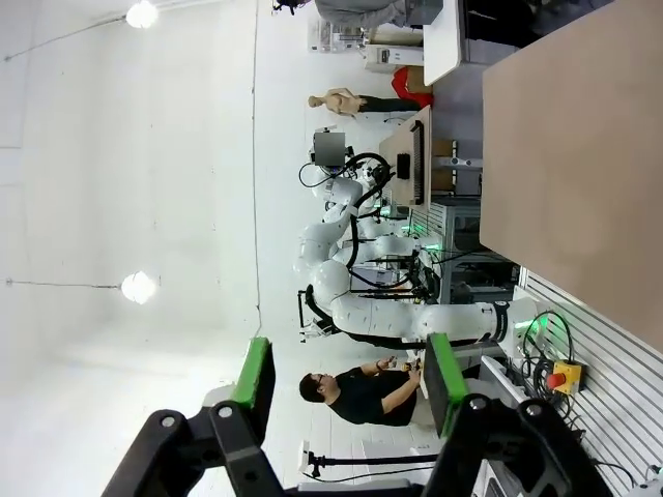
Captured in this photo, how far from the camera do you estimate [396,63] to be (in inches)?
157.57

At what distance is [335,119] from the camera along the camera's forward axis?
416.9 centimetres

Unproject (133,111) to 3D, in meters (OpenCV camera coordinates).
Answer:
(-2.386, -1.709, 3.804)

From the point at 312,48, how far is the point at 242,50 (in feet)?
2.694

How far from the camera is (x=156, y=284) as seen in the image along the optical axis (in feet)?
13.734

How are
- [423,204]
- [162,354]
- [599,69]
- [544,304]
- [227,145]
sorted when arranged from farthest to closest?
[227,145], [162,354], [423,204], [544,304], [599,69]

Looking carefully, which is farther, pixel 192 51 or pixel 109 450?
pixel 192 51

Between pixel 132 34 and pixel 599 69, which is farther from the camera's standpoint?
pixel 132 34

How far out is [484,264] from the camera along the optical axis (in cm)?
238.7

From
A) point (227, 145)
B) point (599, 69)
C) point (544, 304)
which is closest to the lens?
point (599, 69)

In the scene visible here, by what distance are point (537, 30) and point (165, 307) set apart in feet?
15.226

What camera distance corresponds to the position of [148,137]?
3895mm

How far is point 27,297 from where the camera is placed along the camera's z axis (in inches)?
137.14

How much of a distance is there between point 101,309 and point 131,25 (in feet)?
11.847

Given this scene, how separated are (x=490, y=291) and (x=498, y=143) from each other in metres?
1.522

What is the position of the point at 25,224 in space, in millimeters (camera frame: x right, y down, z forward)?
(-3796, -379, 3497)

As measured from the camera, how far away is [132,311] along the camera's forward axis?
4.180 m

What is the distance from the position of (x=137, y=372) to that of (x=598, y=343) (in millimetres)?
3732

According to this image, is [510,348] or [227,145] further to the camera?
[227,145]

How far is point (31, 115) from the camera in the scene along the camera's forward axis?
3.419m

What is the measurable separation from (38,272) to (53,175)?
3.996 ft

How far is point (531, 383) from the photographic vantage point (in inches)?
40.25

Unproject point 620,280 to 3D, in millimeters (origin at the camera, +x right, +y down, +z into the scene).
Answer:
(513, 45, 535)
